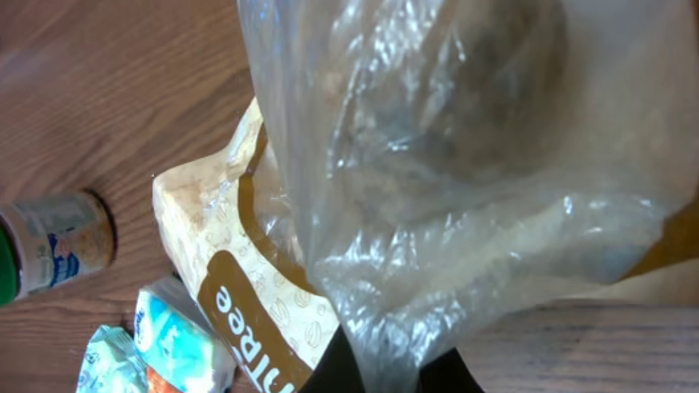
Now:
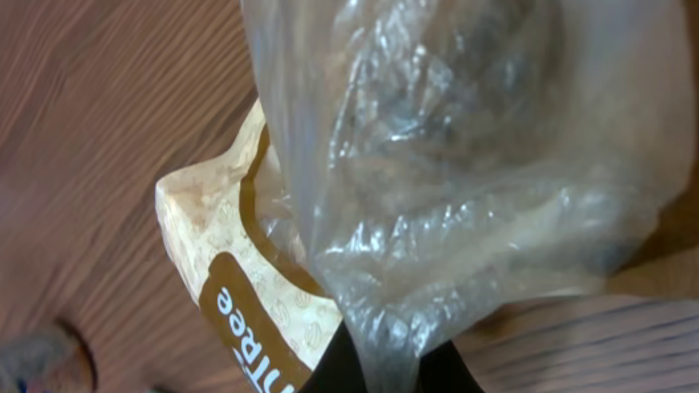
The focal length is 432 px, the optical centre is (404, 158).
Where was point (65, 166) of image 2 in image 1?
[137, 43]
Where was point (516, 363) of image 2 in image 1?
[552, 329]
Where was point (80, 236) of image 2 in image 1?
[134, 115]
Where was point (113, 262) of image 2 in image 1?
[163, 147]
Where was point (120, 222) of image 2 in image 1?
[181, 111]
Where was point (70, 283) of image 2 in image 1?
[112, 157]
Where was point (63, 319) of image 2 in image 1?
[93, 190]
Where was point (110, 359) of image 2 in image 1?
[135, 238]
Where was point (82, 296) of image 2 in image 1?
[121, 173]
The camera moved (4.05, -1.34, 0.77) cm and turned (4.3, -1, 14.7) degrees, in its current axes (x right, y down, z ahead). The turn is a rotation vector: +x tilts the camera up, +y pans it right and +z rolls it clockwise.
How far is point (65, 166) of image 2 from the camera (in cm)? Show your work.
Match in image 1: (137, 43)
Lens distortion: small
Without the rotation = (137, 43) rotated by (-4.3, 1, -14.7) degrees = (134, 146)
Disparity in x = 134 - 65 = 69 px
Pixels from centre = 134 - 404 = -270 px
Depth = (focal length * move right - pixels from centre * move ahead) / disparity = (432 * 4.05 - (-270) * 0.77) / 69 = (1749.6 - (-207.9)) / 69 = 1957.5 / 69 = 28.4 cm
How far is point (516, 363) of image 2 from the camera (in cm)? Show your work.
Match in image 1: (552, 329)
Lens distortion: small
Without the rotation = (552, 329) rotated by (-4.3, 1, -14.7) degrees = (609, 322)
Disparity in x = 609 - 516 = 93 px
Pixels from centre = 609 - 404 = 205 px
Depth = (focal length * move right - pixels from centre * move ahead) / disparity = (432 * 4.05 - 205 * 0.77) / 93 = (1749.6 - 157.85) / 93 = 1591.75 / 93 = 17.1 cm
